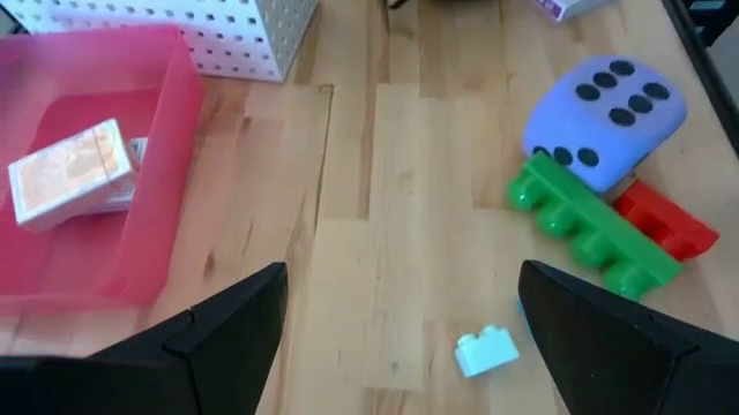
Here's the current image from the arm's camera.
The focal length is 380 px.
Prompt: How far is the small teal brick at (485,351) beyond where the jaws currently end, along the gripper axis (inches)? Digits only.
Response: 3.7

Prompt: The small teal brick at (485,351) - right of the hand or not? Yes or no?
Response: Yes.

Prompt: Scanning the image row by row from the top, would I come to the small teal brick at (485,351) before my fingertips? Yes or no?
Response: No.

